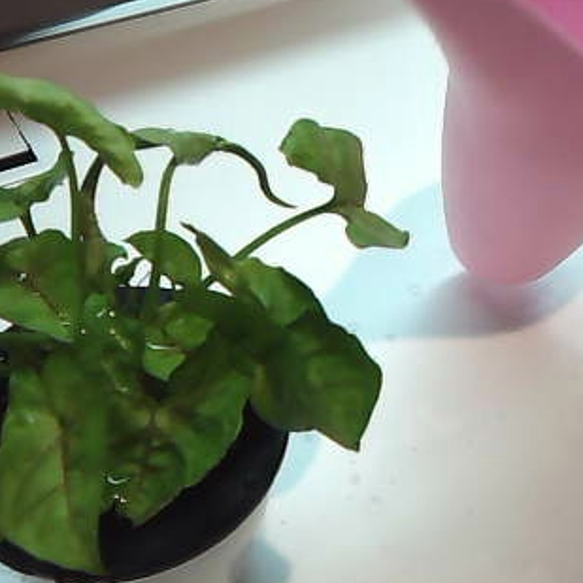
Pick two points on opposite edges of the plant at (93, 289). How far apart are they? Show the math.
Actual span ~ 12.7 cm
Edge pixels: (53, 562), (118, 125)
Span in the image = sqrt((118 - 53)**2 + (562 - 125)**2) = 442 px
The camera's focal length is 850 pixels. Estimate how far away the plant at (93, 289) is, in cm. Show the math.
Depth = focal length * actual span / span in the image = 850 * 12.7 / 442 = 24.4 cm
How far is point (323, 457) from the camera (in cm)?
48.2
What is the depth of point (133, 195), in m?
0.60
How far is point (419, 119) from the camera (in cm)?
69.1
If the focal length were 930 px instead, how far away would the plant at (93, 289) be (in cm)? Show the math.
Depth = focal length * actual span / span in the image = 930 * 12.7 / 442 = 26.7 cm
